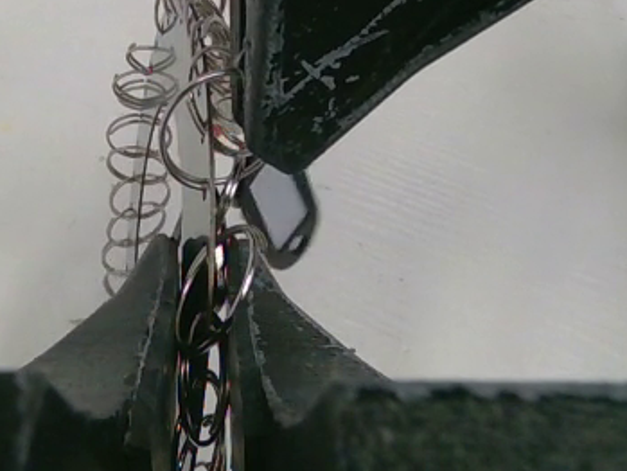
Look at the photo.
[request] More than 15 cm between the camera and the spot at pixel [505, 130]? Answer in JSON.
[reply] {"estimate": true}
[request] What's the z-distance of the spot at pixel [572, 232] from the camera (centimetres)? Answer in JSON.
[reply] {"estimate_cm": 35.2}
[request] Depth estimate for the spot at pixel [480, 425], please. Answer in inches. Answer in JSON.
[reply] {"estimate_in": 1.4}
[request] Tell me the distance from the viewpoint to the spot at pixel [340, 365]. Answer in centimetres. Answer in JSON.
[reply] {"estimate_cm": 8.4}
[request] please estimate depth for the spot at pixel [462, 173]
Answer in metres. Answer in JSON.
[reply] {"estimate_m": 0.360}
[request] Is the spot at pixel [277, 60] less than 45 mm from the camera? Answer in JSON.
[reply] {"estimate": false}
